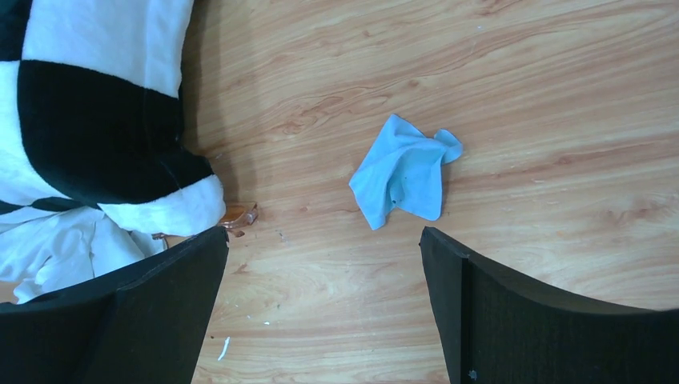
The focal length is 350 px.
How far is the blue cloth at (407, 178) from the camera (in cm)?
36.6
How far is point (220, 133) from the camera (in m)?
0.452
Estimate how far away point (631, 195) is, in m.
0.286
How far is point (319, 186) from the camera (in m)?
0.393
